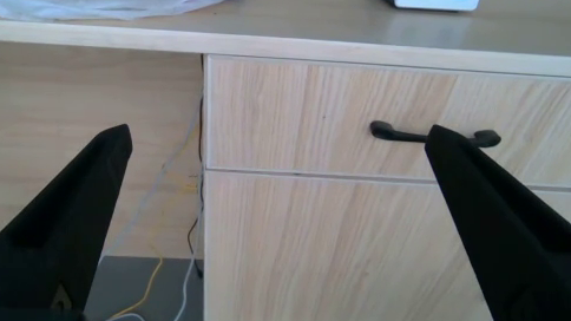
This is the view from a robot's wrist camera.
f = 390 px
How distant is the spot at [283, 10] from the spot at [535, 47] (cm)?
22.7 centimetres
What's the depth of the spot at [568, 37] in this frame (cm)?
38.9 centimetres
Taking 90 centimetres as the threshold, is the spot at [500, 24] beyond it from the camera? Write 1 for yes and 0 for no.
0
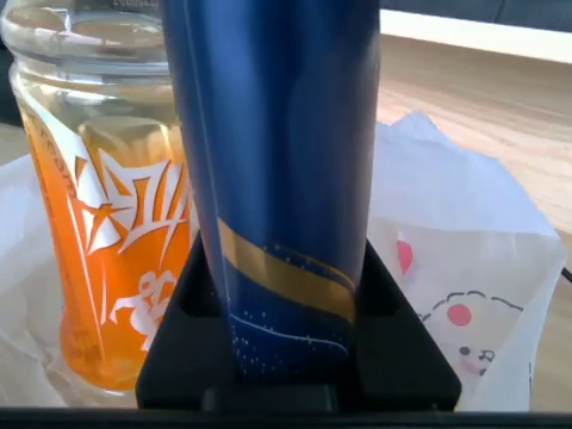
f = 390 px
How distant is the spot at [72, 145] from the spot at [147, 68] (cm)?
2.9 centimetres
What's the depth of the spot at [161, 200] in this frame (cm)?
11.9 centimetres
Taking 15 centimetres as the threshold, is the spot at [147, 68] beyond it from the camera? Write 1 for yes and 0 for no.
0
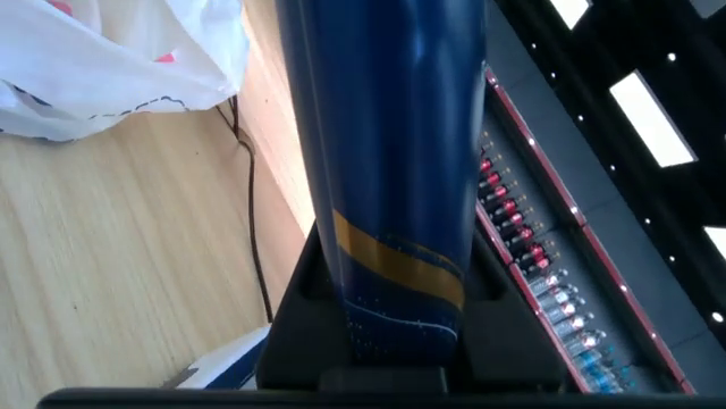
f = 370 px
How distant is the spot at [114, 122] from the spot at [197, 124] (cm)?
16.5 centimetres
What's the depth of the spot at [587, 325] in this frame (cm)?
154.6 centimetres
Taking 95 centimetres as the threshold, is the spot at [197, 124] beyond it from the camera? Write 1 for yes and 0 for no.
0
